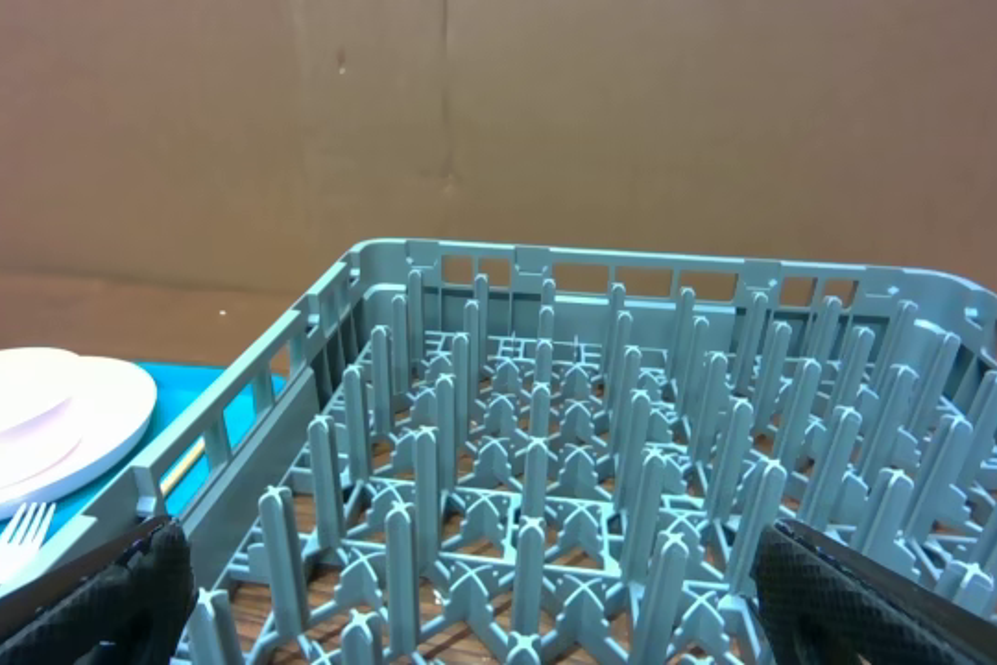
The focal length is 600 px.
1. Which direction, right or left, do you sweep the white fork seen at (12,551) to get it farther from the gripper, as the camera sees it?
Left.
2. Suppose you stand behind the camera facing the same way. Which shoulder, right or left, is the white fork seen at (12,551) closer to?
Left.
